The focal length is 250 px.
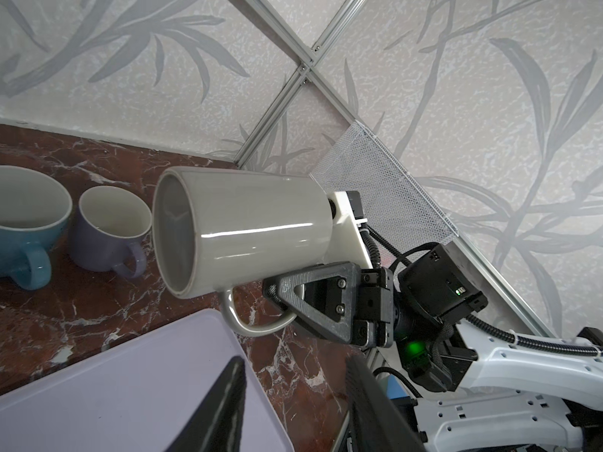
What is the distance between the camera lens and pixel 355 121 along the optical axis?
0.664 metres

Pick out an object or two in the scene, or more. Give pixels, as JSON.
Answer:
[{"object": "blue mug", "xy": [10, 223]}, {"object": "purple mug", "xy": [108, 231]}]

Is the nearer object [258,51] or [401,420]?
[401,420]

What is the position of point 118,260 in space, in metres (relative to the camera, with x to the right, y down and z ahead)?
(-0.259, 0.045, 0.352)

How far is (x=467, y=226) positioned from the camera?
0.637 m

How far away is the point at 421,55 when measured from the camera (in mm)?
650

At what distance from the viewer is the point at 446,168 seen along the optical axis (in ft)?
2.122

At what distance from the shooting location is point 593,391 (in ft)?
0.973

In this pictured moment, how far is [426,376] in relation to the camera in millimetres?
284

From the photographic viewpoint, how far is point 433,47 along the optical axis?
63.7 cm

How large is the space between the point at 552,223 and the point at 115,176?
3.004ft

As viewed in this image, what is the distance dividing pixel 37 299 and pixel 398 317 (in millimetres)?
423

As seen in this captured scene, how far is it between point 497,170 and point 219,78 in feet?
2.299

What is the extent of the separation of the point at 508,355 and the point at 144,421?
0.432 meters

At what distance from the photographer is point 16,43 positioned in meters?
0.369

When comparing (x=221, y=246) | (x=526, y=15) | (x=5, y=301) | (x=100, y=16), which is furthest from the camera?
(x=526, y=15)

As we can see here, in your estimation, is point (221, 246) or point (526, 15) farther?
point (526, 15)

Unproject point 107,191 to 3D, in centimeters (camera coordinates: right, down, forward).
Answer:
(-27.9, -4.7, 35.7)
